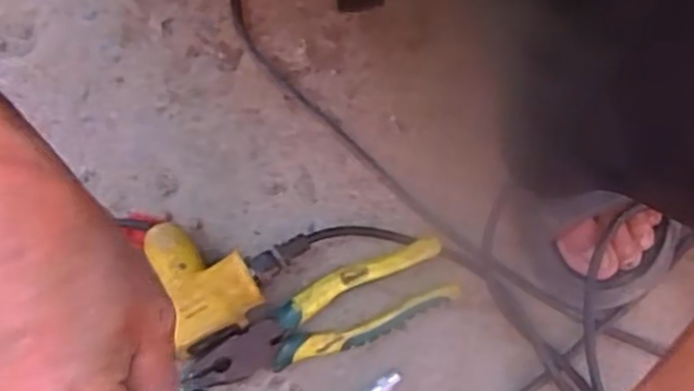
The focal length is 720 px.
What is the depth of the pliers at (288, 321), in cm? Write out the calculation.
Edges: (182, 384), (441, 254)
Actual size parallel to the image plane ≈ 20.0 cm
Apparent size = √((441 − 182)² + (384 − 254)²) = 290 px
Depth = focal length × actual size ÷ apparent size = 720 × 20.0 ÷ 290 = 49.7 cm
